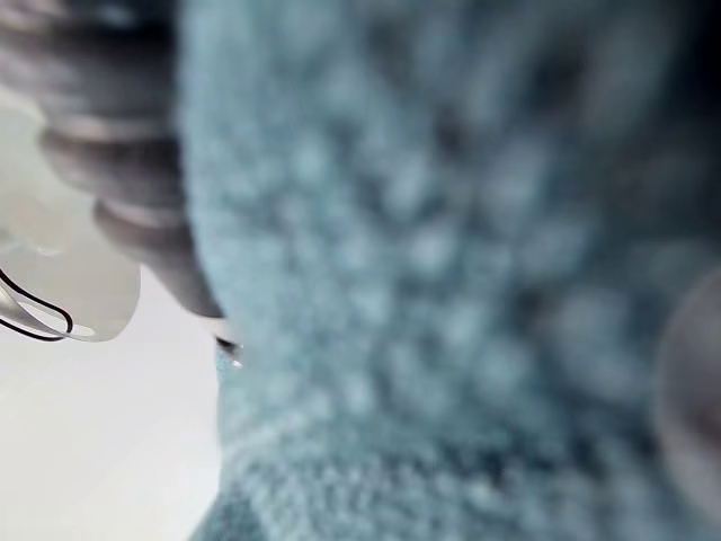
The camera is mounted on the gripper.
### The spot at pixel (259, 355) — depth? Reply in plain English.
Roughly 7.4cm from the viewpoint.

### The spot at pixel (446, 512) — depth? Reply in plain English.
Roughly 6.0cm from the viewpoint.

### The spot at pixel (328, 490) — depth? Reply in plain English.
Roughly 6.6cm from the viewpoint.

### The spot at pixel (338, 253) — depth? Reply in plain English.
Roughly 6.4cm from the viewpoint.

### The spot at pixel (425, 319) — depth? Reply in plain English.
Roughly 6.5cm from the viewpoint.

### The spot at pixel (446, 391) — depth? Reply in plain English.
Roughly 6.4cm from the viewpoint.

